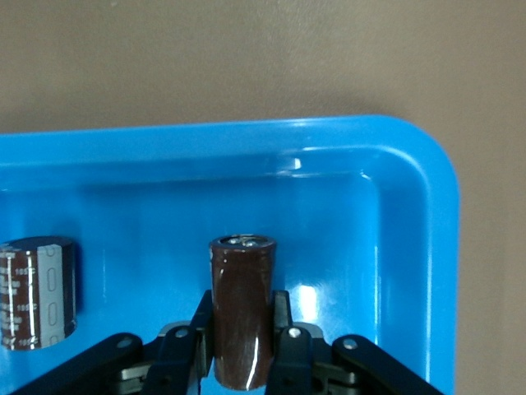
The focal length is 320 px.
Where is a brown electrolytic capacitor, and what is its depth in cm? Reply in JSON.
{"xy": [243, 271], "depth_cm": 12.9}
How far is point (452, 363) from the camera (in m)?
0.139
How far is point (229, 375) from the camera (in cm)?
13.2
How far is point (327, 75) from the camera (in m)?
0.155
